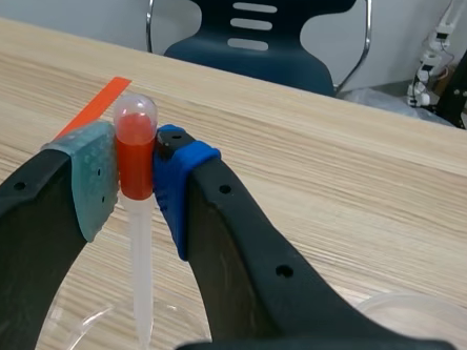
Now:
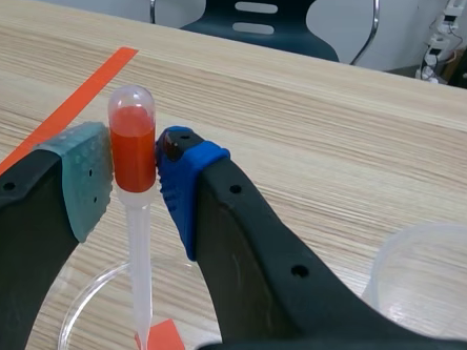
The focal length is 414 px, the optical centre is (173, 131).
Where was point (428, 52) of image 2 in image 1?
[420, 68]
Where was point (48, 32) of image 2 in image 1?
[44, 59]
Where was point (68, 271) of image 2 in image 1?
[58, 312]
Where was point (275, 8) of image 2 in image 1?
[269, 25]
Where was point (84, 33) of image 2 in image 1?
[79, 61]
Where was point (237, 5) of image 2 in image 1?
[232, 21]
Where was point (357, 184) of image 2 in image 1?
[337, 224]
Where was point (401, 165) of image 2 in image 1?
[381, 205]
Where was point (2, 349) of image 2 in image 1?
on the gripper
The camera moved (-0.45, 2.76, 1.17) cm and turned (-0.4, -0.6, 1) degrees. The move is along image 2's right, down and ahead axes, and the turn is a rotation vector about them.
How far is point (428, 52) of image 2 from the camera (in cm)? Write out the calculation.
Match in image 1: (420, 68)
Lens distortion: small
With the camera's turn undone = (420, 68) rotated by (0.4, 0.6, -1) degrees = (425, 60)
Parallax in y = 60 − 52 = 8 px, too small to triangulate
Estimated depth ≈ 148.8 cm
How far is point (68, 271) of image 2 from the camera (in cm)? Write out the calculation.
Match in image 1: (58, 312)
Lens distortion: small
With the camera's turn undone = (58, 312) rotated by (0.4, 0.6, -1) degrees = (66, 310)
Parallax in y = 310 − 271 = 39 px
Pixels from centre = 310 − 131 = 179 px
Depth = (focal length × move down − pixels from centre × move ahead) ÷ parallax = (414 × 2.76 − 179 × 1.17) ÷ 39 = (1142.64 − 209.43) ÷ 39 = 933.21 ÷ 39 = 23.9 cm
